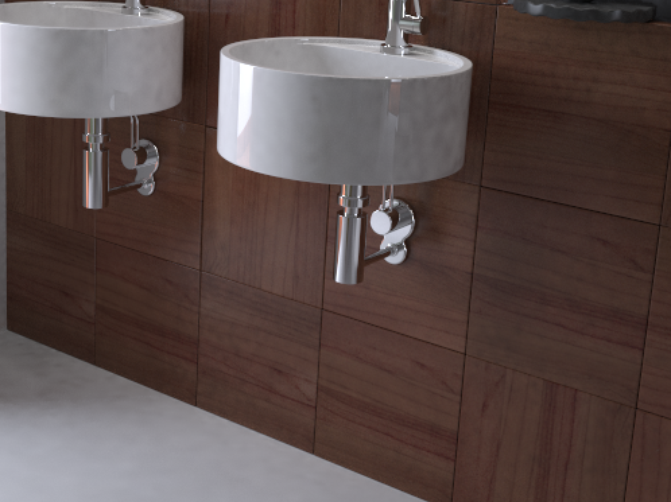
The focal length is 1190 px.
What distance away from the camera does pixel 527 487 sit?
2.21 m

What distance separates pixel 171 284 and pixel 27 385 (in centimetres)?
42

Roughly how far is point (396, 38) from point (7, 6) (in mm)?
849

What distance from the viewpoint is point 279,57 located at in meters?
2.12

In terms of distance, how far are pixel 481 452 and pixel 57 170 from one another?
117cm

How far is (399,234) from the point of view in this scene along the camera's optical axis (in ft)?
7.31

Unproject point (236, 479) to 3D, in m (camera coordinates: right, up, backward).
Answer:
(-0.20, -0.45, -2.37)

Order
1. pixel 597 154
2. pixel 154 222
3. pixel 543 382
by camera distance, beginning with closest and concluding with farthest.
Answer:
pixel 597 154 < pixel 543 382 < pixel 154 222

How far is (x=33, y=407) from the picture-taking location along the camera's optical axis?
2591mm

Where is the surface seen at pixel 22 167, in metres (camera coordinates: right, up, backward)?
(-0.75, 0.20, -2.81)

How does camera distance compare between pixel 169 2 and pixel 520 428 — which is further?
pixel 169 2

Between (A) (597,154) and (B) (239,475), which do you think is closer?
(A) (597,154)

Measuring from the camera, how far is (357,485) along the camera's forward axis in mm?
2389

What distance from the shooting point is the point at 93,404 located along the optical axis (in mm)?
2627

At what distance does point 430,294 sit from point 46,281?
1063 millimetres

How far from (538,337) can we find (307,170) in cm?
56

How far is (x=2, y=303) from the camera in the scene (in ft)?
9.65

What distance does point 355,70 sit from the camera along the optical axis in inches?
83.3

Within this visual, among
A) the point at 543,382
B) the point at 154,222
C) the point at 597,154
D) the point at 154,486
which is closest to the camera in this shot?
the point at 597,154

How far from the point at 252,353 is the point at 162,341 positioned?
257mm

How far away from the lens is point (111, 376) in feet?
9.08

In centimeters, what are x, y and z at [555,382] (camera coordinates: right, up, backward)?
(38, -23, -213)
